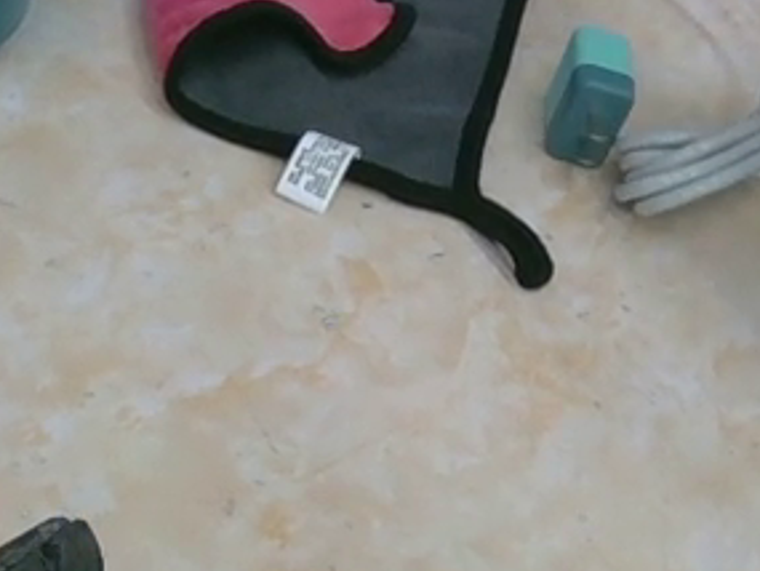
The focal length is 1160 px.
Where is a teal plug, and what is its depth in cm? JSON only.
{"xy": [590, 92], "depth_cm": 47.5}
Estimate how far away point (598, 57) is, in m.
0.48
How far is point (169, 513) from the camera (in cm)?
34.4
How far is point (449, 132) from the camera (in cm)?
47.6
